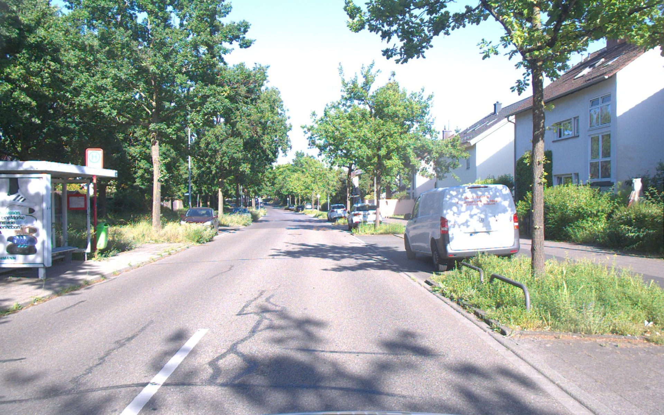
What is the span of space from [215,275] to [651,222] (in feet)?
38.3

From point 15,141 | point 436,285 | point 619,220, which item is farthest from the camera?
point 15,141

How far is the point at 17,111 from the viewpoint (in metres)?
19.5

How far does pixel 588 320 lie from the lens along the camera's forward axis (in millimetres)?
6526

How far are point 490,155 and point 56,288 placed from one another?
39.9m

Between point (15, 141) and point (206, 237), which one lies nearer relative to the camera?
point (206, 237)

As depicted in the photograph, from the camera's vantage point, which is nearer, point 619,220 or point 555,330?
point 555,330

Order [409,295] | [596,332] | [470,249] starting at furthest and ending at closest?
[470,249] > [409,295] > [596,332]

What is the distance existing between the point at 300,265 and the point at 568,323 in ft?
28.0

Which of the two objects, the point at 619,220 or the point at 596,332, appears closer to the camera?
the point at 596,332

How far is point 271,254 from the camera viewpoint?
17659 millimetres

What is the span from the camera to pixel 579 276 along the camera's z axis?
29.8ft

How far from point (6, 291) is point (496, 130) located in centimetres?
4121

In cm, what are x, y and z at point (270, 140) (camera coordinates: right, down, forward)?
(-513, -460, 4255)

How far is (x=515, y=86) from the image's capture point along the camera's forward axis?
31.6 feet

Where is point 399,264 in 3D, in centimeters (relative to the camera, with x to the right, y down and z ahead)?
(163, 153, 1474)

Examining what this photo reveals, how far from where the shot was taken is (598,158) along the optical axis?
89.7 ft

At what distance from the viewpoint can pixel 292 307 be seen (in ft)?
27.7

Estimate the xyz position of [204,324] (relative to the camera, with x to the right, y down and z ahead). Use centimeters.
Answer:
(-172, 149, 724)

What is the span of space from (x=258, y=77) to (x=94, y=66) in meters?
6.85

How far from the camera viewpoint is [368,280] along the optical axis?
455 inches

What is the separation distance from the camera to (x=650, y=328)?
6408 mm

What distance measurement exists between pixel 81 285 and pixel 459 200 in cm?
827
